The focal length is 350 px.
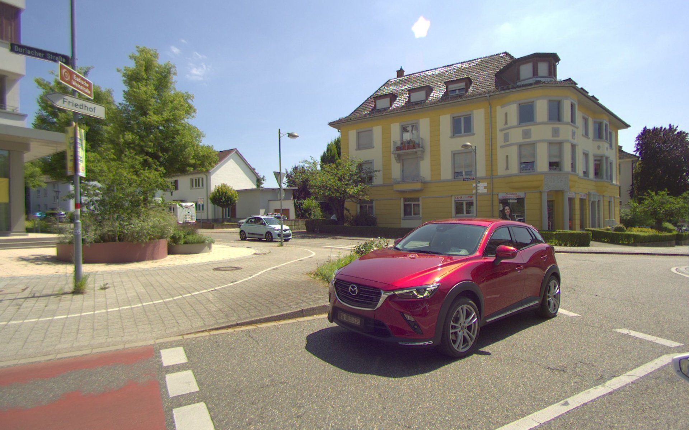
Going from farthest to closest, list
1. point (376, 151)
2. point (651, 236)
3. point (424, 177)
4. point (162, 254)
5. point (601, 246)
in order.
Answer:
point (376, 151) → point (424, 177) → point (651, 236) → point (601, 246) → point (162, 254)

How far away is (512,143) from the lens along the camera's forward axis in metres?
26.9

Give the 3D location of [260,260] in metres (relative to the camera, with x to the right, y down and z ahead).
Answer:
(-2.64, 1.25, 10.73)

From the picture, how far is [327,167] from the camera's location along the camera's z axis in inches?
1153

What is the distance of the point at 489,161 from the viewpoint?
2821 centimetres

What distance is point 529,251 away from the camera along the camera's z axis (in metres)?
5.26

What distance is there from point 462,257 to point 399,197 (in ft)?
92.8

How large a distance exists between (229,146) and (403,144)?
2775 cm

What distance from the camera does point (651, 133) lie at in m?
45.9

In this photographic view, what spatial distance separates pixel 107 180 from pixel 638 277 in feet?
49.8

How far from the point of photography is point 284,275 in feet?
26.3

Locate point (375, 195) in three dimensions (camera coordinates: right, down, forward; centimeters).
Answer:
(266, -197, 3337)

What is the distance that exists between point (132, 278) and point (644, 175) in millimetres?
56629

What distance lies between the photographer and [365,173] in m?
34.2

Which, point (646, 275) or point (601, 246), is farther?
point (601, 246)

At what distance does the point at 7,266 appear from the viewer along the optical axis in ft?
28.8

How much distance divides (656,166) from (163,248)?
178 feet

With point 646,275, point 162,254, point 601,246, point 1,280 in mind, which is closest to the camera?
point 1,280

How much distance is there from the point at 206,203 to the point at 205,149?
2104 cm

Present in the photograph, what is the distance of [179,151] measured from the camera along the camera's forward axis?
2353 cm

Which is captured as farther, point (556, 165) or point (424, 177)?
point (424, 177)

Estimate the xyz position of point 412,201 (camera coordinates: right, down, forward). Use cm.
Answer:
(600, -143, 3234)

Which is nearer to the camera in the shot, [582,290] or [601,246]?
[582,290]
